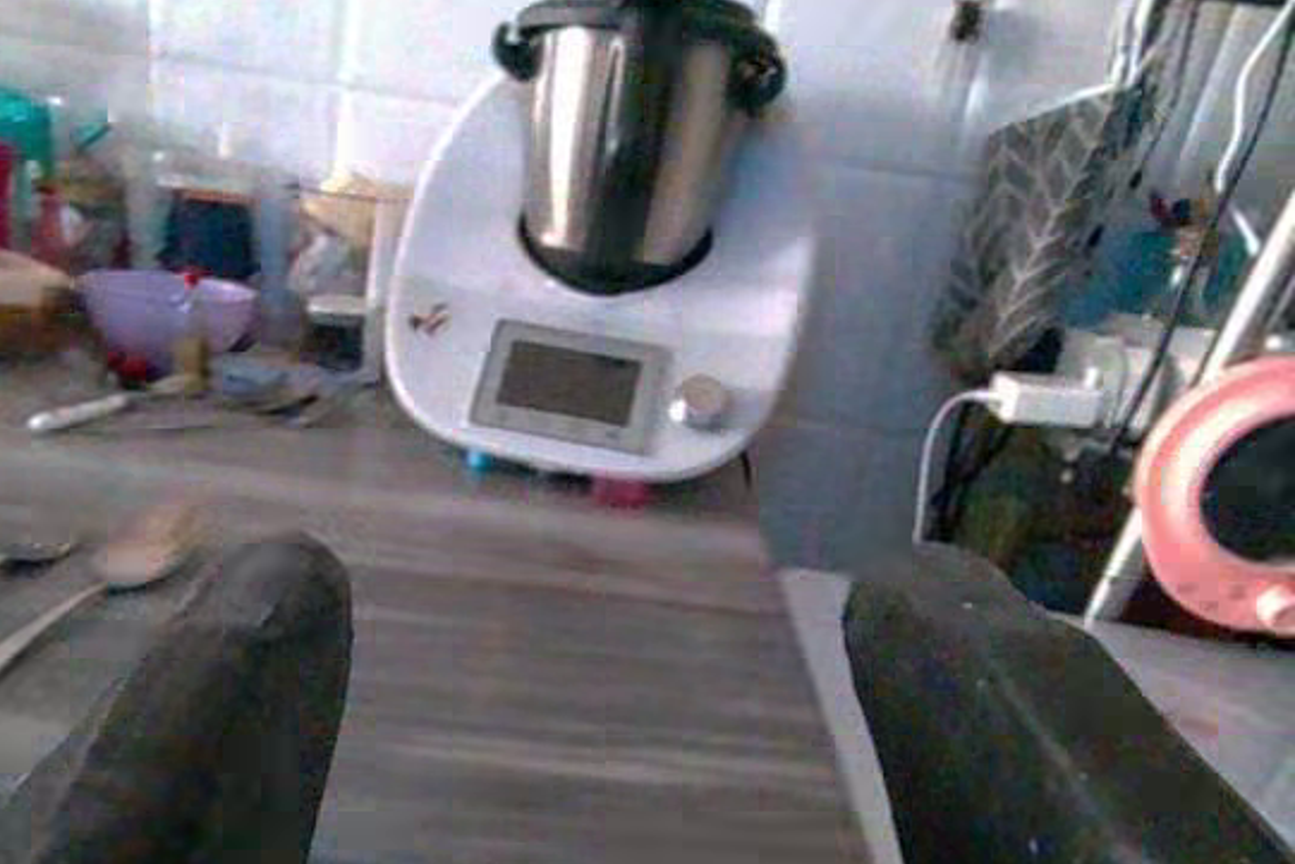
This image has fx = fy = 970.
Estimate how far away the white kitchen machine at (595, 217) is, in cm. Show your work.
Physical size: about 28.8 cm
Edges: (422, 178), (809, 267)
Apparent size = sqrt((809 - 422)^2 + (267 - 178)^2) = 397 px
Depth = focal length * physical size / apparent size = 970 * 28.8 / 397 = 70.4 cm
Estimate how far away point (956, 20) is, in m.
0.800
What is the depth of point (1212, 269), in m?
0.669
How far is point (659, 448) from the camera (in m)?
0.621
